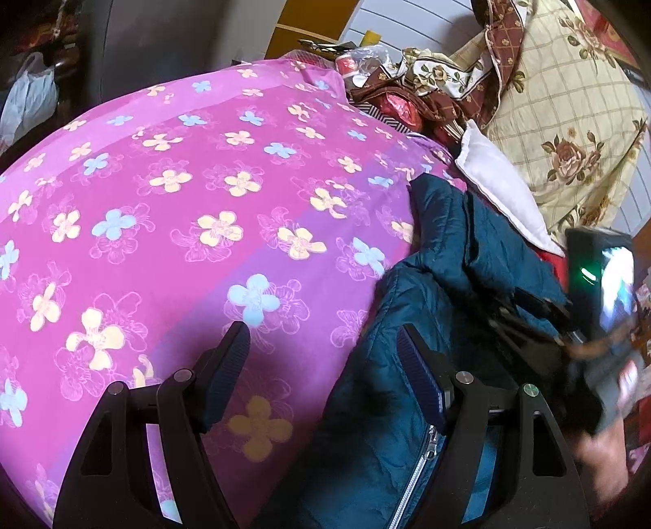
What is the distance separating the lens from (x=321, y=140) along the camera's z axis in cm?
35.5

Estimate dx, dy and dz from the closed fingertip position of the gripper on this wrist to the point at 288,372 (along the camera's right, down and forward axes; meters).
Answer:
(-0.023, 0.036, 0.026)

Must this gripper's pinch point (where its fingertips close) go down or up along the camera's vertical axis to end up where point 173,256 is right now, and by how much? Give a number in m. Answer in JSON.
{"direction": "up", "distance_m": 0.043}

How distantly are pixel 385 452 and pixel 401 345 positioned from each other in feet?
0.277

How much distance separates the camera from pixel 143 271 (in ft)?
0.499

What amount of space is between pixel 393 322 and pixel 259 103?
401 millimetres

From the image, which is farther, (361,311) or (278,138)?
(278,138)

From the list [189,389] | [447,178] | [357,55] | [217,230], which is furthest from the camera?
[357,55]

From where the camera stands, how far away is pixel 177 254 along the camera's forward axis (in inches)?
6.74

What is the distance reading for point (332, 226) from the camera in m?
0.252

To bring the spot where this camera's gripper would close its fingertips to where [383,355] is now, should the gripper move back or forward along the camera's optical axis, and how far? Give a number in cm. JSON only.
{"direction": "forward", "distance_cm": 3.3}

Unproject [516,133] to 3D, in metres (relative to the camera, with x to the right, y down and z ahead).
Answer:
(0.711, -0.490, 0.612)

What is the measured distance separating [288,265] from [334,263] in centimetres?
4.3

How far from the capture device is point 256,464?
4.48 inches

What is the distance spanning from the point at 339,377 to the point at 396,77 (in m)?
0.816

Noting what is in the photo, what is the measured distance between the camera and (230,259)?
0.618ft

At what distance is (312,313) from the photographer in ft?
0.621

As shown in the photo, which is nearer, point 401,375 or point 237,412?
point 237,412

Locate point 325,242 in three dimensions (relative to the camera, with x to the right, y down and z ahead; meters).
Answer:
(0.002, -0.023, 0.236)

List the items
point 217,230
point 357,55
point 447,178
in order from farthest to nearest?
1. point 357,55
2. point 447,178
3. point 217,230

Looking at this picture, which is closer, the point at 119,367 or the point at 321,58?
the point at 119,367

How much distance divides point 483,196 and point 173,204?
624 millimetres

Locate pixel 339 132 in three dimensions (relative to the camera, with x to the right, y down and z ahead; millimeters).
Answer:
(30, -240, 401)

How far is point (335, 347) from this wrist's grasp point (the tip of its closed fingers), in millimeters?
56

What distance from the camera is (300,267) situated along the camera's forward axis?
0.209 meters

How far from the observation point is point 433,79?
591 mm

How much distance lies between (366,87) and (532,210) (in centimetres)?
59.3
